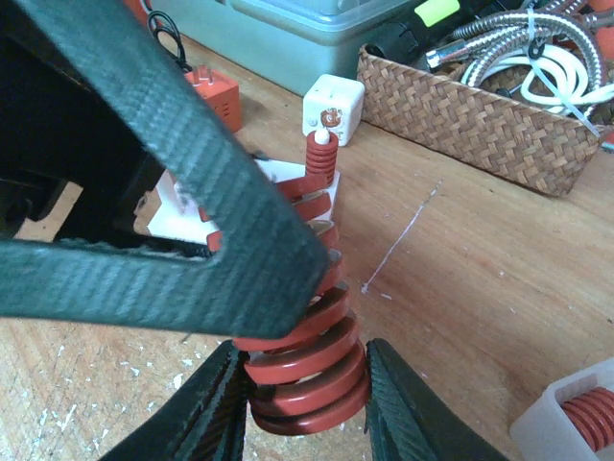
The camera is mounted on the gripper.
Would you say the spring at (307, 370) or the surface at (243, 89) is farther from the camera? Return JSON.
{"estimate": "surface at (243, 89)"}
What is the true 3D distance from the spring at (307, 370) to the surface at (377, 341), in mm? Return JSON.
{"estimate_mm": 21}
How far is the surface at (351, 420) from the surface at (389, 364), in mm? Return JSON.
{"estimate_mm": 204}
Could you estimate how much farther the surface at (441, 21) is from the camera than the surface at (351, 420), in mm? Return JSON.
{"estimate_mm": 155}
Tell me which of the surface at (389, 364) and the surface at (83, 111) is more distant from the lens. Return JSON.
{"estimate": "surface at (83, 111)"}
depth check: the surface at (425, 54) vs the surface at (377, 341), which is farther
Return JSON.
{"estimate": "surface at (425, 54)"}
